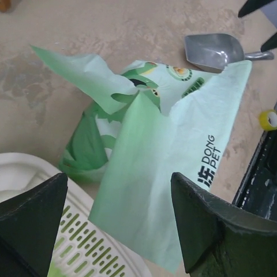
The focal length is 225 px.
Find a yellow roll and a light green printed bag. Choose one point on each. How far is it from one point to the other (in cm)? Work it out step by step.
Yellow roll: pixel (269, 120), depth ≈ 51.6 cm
Light green printed bag: pixel (154, 167), depth ≈ 17.6 cm
Offset across the image ≈ 31.1 cm
Depth offset = 51.6 - 17.6 = 34.0 cm
Total distance = √(offset across the image² + depth offset²) = √(31.1² + 34.0²) = 46.1 cm
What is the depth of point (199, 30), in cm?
48.1
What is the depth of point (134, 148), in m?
0.176
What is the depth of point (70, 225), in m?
0.241
